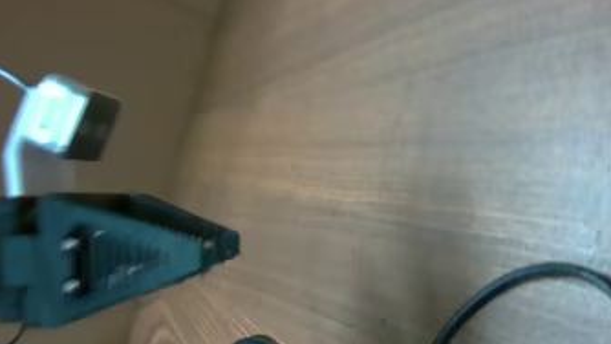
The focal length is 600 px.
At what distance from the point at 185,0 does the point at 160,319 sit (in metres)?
0.493

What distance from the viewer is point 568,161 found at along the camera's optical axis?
27.5 cm

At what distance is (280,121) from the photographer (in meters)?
0.635

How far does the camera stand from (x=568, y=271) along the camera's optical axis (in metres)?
0.256

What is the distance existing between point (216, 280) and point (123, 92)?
404 millimetres

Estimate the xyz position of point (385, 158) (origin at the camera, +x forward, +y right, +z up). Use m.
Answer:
(0.430, 0.059, 0.010)

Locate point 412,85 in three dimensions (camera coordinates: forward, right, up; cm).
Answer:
(42.3, 7.8, 6.2)

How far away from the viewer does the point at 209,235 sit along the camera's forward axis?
38.5 cm

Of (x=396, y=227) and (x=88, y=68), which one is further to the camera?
(x=88, y=68)

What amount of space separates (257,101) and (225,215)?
139 mm

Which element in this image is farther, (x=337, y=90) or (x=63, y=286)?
(x=337, y=90)

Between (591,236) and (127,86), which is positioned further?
(127,86)

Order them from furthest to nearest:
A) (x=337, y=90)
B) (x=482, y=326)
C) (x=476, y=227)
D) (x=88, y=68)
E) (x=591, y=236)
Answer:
1. (x=88, y=68)
2. (x=337, y=90)
3. (x=476, y=227)
4. (x=482, y=326)
5. (x=591, y=236)

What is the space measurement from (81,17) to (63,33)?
35mm

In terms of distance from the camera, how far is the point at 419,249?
36.3cm

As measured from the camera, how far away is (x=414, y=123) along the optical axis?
0.409 metres

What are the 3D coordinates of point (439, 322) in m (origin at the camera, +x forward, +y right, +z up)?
(0.326, 0.077, -0.086)

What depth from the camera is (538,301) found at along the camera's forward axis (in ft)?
0.877

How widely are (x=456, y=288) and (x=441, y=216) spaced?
4.9 cm

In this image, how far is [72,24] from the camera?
0.932 metres

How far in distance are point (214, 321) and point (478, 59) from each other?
42.7 centimetres

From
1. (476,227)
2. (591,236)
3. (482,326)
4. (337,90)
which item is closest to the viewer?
(591,236)

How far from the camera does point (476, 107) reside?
1.151 ft
